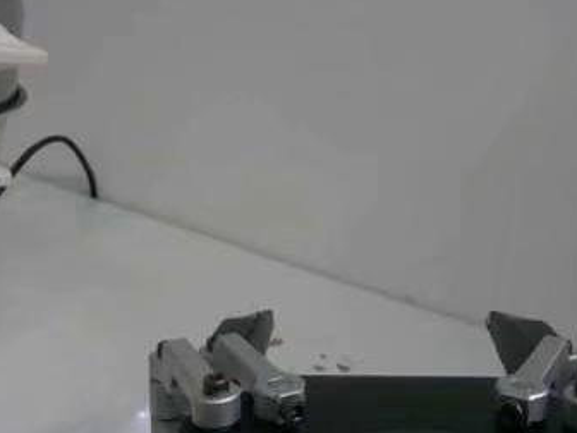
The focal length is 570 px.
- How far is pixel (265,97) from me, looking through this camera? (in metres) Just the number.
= 0.557
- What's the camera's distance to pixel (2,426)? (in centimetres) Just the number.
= 31.7
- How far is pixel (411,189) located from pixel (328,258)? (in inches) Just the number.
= 4.3
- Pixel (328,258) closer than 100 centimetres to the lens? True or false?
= True.
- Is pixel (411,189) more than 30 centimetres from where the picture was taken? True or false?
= True.
